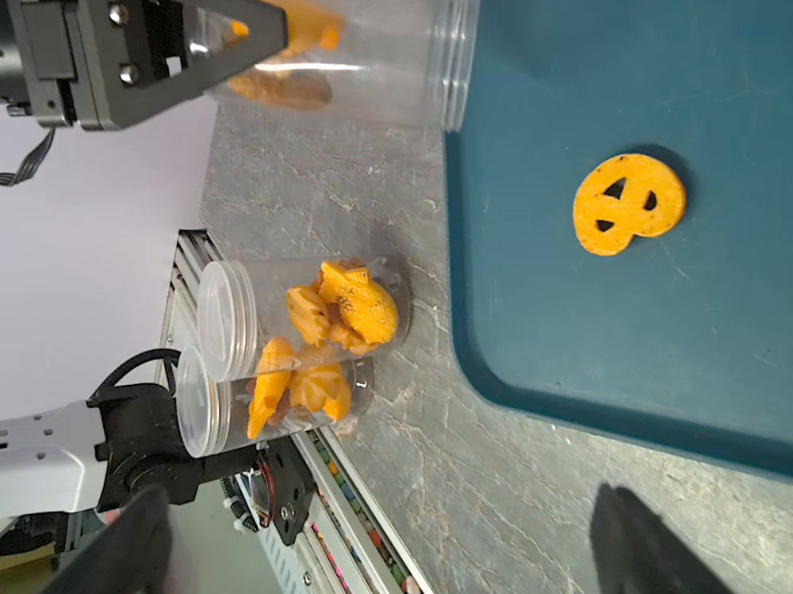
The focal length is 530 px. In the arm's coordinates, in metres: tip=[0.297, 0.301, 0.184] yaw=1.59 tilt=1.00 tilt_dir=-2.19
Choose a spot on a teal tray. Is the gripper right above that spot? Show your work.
Teal tray: at (768, 5)
Spot straight below the gripper: (737, 386)
Gap right in the picture ≈ 0.015 m
Gap up in the picture ≈ 0.132 m
Picture right, in the arm's axes = (cos(yaw), sin(yaw)) = (cos(1.59), sin(1.59)) = (-0.019, 1.000)
Picture up, in the arm's axes = (-sin(yaw), cos(yaw)) = (-1.000, -0.019)
Move = gap right × picture right + gap up × picture up = 0.015 × (-0.019, 1.000) + 0.132 × (-1.000, -0.019) = (-0.132, 0.012) m
New position = tip + move = (0.297, 0.301) + (-0.132, 0.012) = (0.165, 0.313) m
Distance to move = √((-0.132)² + 0.012²) = 0.133 m
Lined up (within 0.02 m)? 0.133 ≥ 0.02, so no
